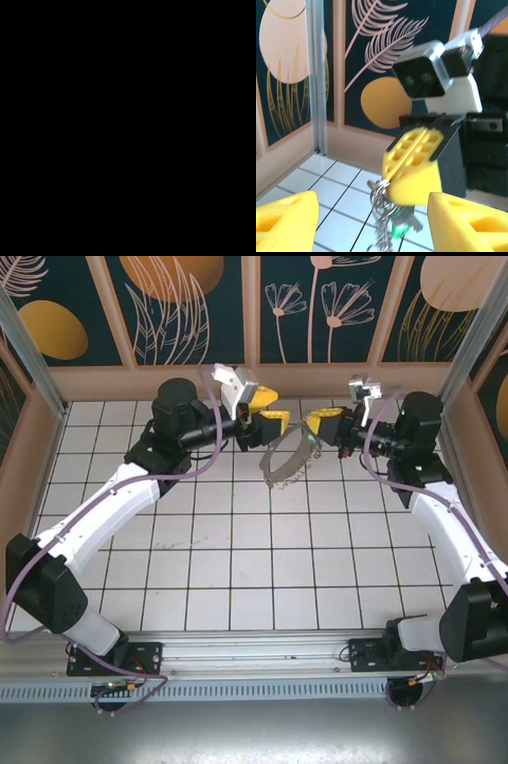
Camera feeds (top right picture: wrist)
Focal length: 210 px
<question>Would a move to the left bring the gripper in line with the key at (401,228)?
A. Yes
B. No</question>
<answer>B</answer>
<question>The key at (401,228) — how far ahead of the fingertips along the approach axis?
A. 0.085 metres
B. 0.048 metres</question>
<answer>B</answer>
